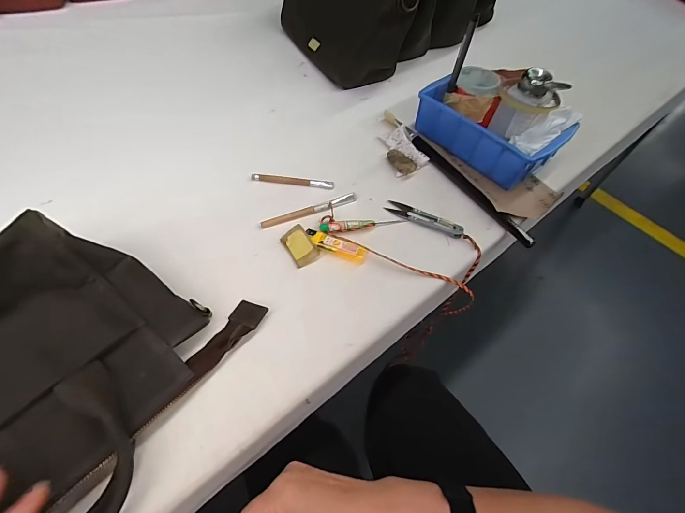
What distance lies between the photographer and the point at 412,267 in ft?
1.364

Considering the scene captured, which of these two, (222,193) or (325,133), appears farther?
(325,133)

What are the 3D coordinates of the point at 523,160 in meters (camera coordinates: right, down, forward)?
(0.234, -0.124, 0.462)

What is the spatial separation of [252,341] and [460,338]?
166.8cm

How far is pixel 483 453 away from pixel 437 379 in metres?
0.124

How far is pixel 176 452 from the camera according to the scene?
305mm

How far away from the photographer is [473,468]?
21.49 inches

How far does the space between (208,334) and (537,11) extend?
142.3 centimetres

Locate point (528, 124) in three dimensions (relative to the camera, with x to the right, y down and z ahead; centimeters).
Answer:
(26.1, -18.6, 50.0)

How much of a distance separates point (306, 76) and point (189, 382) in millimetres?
549

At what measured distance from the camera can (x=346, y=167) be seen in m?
0.505

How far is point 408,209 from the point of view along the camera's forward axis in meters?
0.472

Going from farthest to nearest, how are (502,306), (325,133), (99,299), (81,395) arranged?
(502,306)
(325,133)
(99,299)
(81,395)

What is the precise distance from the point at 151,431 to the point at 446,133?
0.513 m

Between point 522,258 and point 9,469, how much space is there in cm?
140.2

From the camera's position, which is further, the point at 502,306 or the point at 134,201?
the point at 502,306

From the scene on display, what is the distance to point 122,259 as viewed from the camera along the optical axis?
332mm

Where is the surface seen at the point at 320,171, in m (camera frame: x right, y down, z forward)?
(-0.031, -0.119, 0.499)

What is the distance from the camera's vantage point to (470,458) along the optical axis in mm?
554

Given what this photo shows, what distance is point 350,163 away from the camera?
20.09 inches

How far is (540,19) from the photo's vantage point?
1158mm

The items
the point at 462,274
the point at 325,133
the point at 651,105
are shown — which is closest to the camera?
the point at 462,274

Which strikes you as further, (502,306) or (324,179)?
(502,306)
